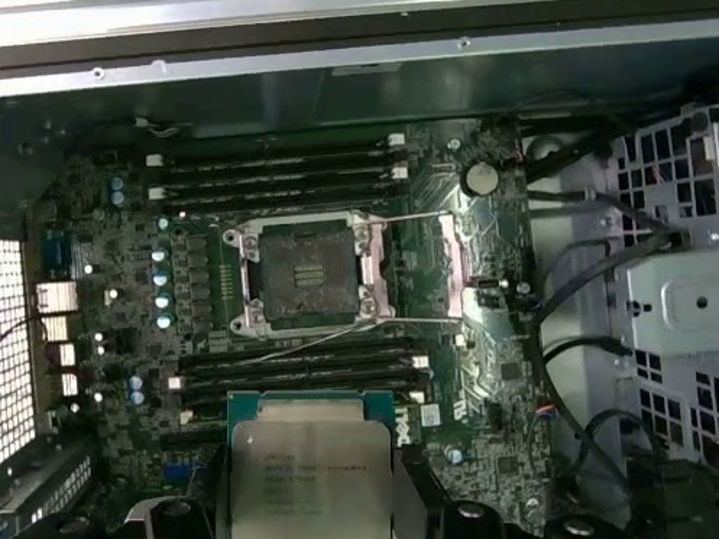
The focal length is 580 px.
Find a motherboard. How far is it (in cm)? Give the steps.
Position in the image: (352, 257)
Opposite edges: (48, 343), (513, 324)
Span in the image = √((513 - 48)² + (343 - 324)²) = 465 px
Physical span ≈ 28.7 cm
Distance from the camera = focal length × physical span / span in the image = 580 × 28.7 / 465 = 35.8 cm
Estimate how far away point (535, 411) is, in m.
0.358
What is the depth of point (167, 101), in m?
0.276
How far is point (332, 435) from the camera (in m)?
0.153
